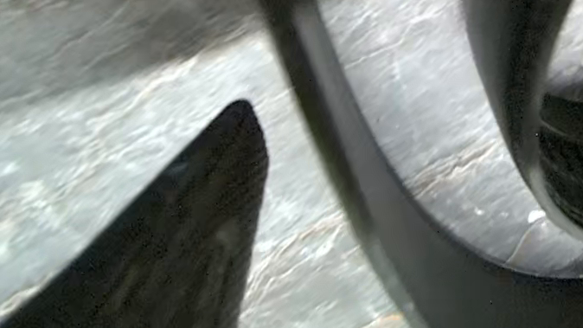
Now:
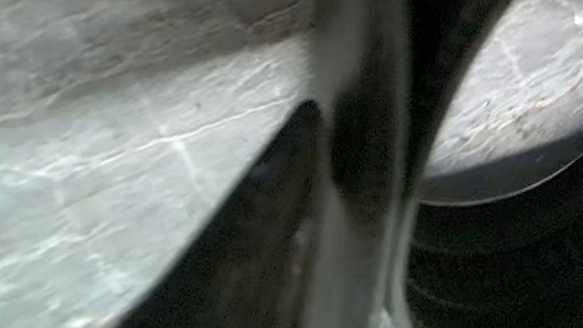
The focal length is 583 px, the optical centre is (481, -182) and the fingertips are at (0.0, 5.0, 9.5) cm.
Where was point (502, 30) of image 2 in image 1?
out of view
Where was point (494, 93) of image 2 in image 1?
out of view
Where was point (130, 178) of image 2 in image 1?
[275, 124]
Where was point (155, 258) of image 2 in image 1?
[315, 191]
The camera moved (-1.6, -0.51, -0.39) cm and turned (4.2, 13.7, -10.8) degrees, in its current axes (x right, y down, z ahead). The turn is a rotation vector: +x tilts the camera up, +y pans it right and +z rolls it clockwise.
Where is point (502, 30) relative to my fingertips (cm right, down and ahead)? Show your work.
In image 1: out of view, so can't triangulate
Estimated depth ≈ 12.5 cm
Right of the camera ≈ 0.5 cm
Down from the camera ≈ 4.3 cm
Offset = (right, down, depth) - fingertips = (0.5, 4.3, 12.5) - (0.0, 5.0, 9.5) = (0.5, -0.7, 3.0) cm
Between the fingers? no
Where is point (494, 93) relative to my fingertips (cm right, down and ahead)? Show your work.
In image 1: out of view, so can't triangulate
Estimated depth ≈ 13.1 cm
Right of the camera ≈ 0.3 cm
Down from the camera ≈ 5.8 cm
Offset = (right, down, depth) - fingertips = (0.3, 5.8, 13.1) - (0.0, 5.0, 9.5) = (0.3, 0.8, 3.6) cm
Between the fingers? no
